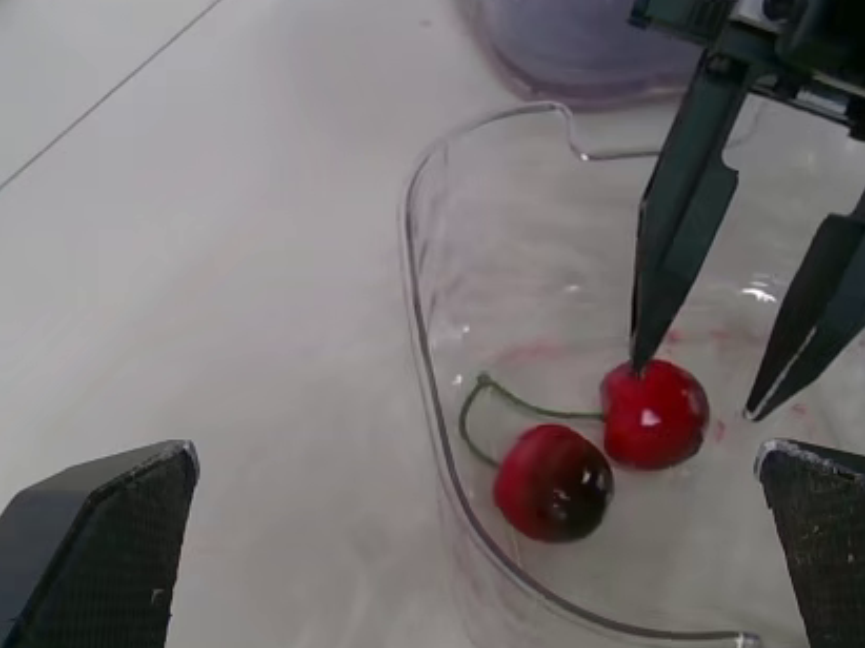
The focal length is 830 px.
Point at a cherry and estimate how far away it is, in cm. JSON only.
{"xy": [657, 411], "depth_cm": 21.9}
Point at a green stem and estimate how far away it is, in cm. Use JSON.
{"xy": [483, 383], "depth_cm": 25.4}
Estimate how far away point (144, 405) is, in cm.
25.4
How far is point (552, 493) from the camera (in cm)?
21.0
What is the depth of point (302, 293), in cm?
28.0
